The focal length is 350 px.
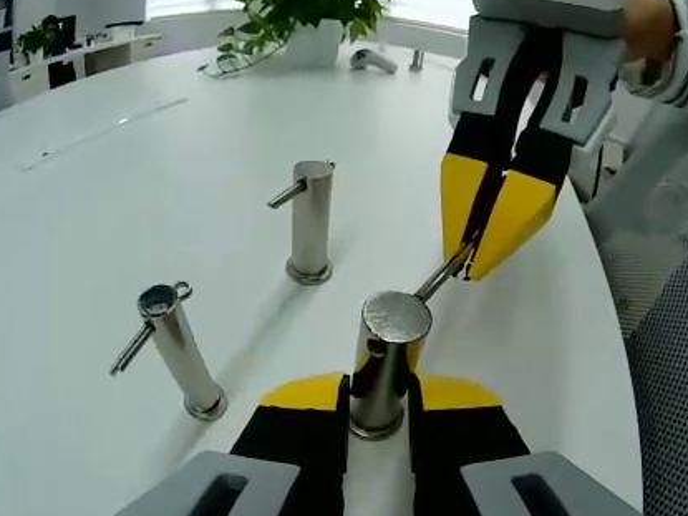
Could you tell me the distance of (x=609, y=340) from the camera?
169mm

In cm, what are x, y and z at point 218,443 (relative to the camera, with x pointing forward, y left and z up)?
(11.9, 5.1, -7.4)

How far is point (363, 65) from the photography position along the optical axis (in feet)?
2.73

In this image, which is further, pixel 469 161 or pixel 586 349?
pixel 586 349

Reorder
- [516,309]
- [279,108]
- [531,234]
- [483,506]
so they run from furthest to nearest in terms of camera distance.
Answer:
[279,108]
[516,309]
[531,234]
[483,506]

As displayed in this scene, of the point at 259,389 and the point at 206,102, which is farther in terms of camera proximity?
the point at 206,102

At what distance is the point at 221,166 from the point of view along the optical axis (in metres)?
0.30

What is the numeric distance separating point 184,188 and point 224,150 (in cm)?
8.5

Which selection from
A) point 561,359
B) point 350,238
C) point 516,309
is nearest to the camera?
point 561,359

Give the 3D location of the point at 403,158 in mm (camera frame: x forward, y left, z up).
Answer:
(352, -62, 103)

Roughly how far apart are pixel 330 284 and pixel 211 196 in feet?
0.43

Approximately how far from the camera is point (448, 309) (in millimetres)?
189

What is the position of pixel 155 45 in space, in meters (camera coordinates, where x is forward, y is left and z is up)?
(2.417, 1.771, 1.841)

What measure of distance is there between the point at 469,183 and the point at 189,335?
119 millimetres

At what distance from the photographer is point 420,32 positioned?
1958mm

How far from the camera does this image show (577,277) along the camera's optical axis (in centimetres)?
21.6

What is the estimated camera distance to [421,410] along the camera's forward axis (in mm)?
86

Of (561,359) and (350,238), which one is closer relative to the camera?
(561,359)

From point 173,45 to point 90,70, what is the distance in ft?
3.28

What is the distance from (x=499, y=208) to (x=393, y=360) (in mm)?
72

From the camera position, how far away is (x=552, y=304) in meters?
0.19

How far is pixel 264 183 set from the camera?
0.28 metres

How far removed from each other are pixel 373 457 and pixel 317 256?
4.20 inches
